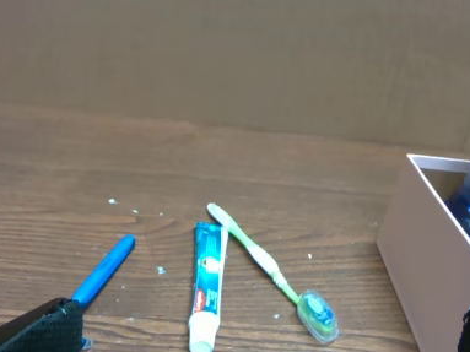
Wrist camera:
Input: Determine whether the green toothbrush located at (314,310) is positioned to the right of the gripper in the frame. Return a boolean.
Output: true
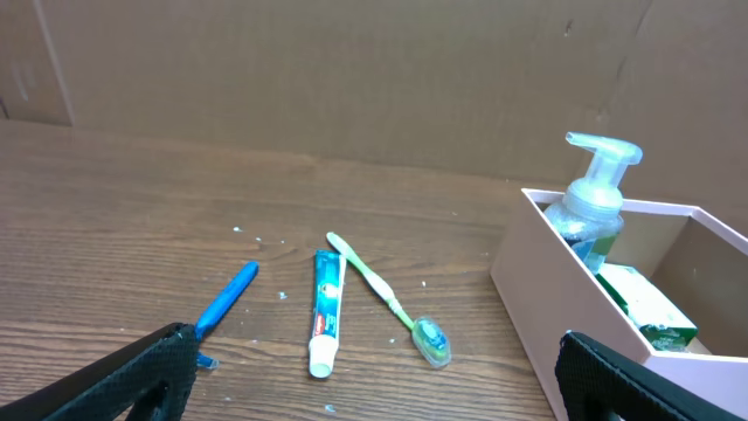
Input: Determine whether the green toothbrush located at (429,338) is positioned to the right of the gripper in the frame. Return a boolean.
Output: true
